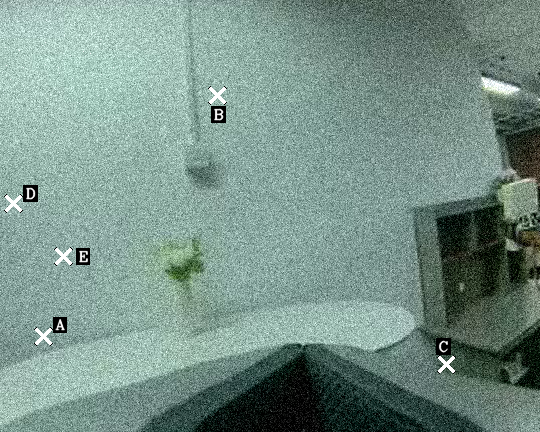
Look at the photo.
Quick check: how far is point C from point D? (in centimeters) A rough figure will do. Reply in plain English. They're about 187 cm apart.
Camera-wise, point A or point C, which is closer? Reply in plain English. Point A is closer to the camera.
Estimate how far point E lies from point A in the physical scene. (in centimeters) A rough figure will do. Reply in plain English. ~28 cm
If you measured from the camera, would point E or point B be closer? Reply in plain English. The closer one is point E.
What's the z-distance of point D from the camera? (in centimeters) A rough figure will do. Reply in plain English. Depth: 84 cm.
